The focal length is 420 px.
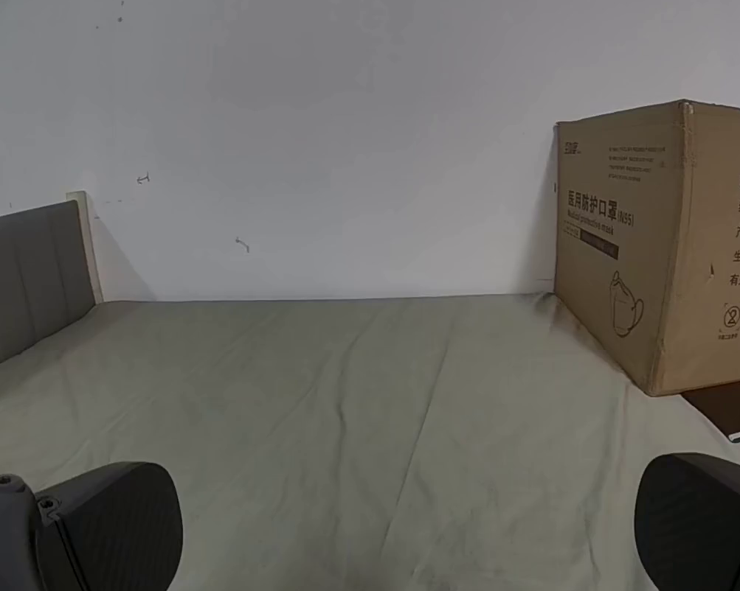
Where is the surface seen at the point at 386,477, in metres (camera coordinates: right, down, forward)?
(0.018, 0.239, 0.519)

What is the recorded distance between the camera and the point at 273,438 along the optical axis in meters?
0.611

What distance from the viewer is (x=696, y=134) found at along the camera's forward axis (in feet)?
1.526

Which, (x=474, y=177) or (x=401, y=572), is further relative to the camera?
(x=474, y=177)

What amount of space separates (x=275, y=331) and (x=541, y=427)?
2.139 ft

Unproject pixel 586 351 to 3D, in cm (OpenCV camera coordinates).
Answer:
(45.3, 12.5, 80.2)

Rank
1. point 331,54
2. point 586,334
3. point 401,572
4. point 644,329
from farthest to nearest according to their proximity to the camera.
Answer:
point 331,54 → point 586,334 → point 644,329 → point 401,572

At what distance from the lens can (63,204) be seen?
111.9 cm

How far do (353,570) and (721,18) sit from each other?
170.1 cm

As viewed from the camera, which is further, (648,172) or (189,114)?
(189,114)

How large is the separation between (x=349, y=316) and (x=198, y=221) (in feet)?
1.859

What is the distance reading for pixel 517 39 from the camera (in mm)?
960

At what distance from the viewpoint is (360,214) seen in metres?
1.167

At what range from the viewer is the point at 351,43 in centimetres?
101.2

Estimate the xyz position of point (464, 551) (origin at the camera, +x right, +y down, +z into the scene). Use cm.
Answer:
(9.4, 27.9, 39.4)

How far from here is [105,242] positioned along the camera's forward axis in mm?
1264

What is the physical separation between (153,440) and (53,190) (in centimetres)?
117.1

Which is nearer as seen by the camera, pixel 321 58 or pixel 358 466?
pixel 358 466

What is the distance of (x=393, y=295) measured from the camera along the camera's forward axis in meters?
1.237

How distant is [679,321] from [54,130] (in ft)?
6.061

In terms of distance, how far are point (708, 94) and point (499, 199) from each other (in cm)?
80.9

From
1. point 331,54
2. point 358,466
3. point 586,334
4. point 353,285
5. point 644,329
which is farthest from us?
point 353,285

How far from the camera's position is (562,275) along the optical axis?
108.9 centimetres
